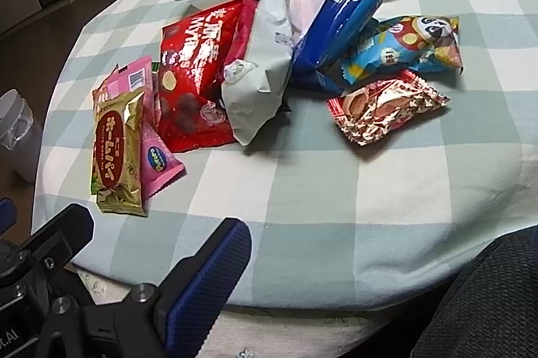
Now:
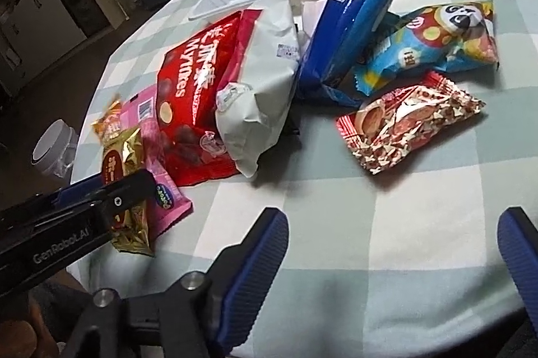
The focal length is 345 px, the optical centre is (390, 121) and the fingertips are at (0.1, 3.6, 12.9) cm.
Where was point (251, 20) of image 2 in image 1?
[252, 8]
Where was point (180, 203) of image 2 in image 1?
[173, 166]
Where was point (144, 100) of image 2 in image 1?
[135, 71]
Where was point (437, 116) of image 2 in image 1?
[412, 105]
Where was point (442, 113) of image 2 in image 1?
[416, 102]
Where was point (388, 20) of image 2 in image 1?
[370, 23]
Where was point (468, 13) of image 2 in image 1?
[441, 25]
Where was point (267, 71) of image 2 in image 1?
[270, 53]
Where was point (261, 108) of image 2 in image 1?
[270, 82]
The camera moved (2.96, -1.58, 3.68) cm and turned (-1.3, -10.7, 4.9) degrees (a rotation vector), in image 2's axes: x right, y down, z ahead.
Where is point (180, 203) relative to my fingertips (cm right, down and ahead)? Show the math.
Same point in image 1: (173, 166)
Lens distortion: significant, but it mostly cancels in the depth
Corrected for the turn = (173, 166) rotated by (1.3, 10.7, -4.9) degrees = (258, 168)
Shift in x = 258 - 180 = 78 px
Pixels from centre = 258 - 390 = -132 px
Depth = (focal length * move right - pixels from centre * move ahead) / shift = (345 * 2.96 - (-132) * 3.68) / 78 = (1021.2 - (-485.76)) / 78 = 1506.96 / 78 = 19.3 cm
Right of the camera: about -13.9 cm
Down from the camera: about 5.5 cm
Offset = (right, down, depth) - fingertips = (-13.9, 5.5, 19.3) - (0.1, 3.6, 12.9) = (-14.0, 1.9, 6.4) cm
Between the fingers? no
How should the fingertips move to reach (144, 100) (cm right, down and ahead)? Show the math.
Same point in image 1: (135, 71)
Lens distortion: significant, but it mostly cancels in the depth
Corrected for the turn = (135, 71) rotated by (1.3, 10.7, -4.9) degrees = (220, 86)
Shift in x = 220 - 144 = 76 px
Pixels from centre = 220 - 390 = -170 px
Depth = (focal length * move right - pixels from centre * move ahead) / shift = (345 * 2.96 - (-170) * 3.68) / 76 = (1021.2 - (-625.6)) / 76 = 1646.8 / 76 = 21.7 cm
Right of the camera: about -19.1 cm
Down from the camera: about -1.6 cm
Offset = (right, down, depth) - fingertips = (-19.1, -1.6, 21.7) - (0.1, 3.6, 12.9) = (-19.2, -5.2, 8.8) cm
Between the fingers? no
